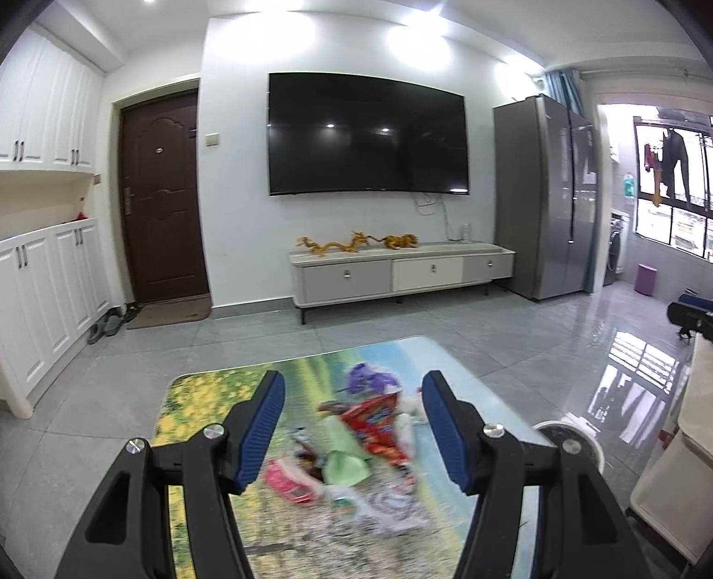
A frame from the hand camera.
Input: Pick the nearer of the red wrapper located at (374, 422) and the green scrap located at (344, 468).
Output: That would be the green scrap.
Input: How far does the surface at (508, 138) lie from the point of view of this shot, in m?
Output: 1.97 m or so.
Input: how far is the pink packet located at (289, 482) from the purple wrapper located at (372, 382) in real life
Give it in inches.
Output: That's roughly 9 in.
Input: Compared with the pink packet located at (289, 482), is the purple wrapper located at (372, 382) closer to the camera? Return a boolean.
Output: False
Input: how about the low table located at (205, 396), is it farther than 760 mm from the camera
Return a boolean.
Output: False
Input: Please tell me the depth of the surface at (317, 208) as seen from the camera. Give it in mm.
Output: Approximately 1870 mm.
